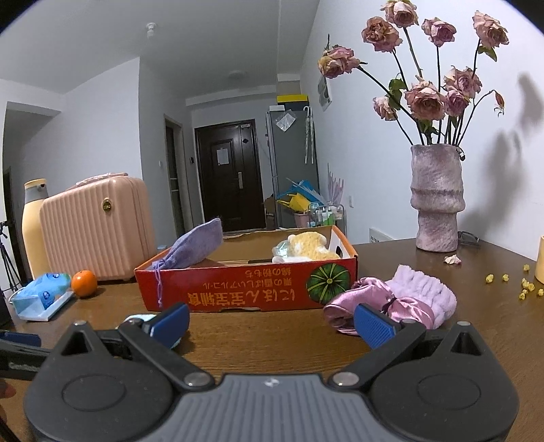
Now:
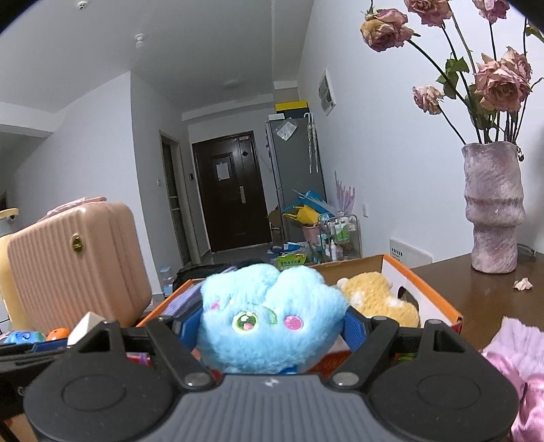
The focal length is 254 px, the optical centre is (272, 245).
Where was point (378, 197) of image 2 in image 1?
[362, 189]
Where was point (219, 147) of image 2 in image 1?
[220, 133]
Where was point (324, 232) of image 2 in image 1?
[313, 219]
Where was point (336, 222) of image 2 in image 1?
[323, 210]
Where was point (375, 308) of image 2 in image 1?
[308, 252]
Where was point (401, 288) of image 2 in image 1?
[337, 247]
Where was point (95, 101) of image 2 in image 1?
[103, 83]
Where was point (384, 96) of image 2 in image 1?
[372, 98]
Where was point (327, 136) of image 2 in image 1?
[323, 130]
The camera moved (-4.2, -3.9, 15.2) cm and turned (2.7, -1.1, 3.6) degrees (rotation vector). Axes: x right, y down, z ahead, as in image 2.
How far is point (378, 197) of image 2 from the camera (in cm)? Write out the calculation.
In image 1: (362, 189)
Lens distortion: too large to triangulate
Depth ≈ 142.3 cm
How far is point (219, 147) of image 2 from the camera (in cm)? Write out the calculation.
In image 1: (220, 133)
Lens distortion: too large to triangulate
Depth ≈ 440.6 cm
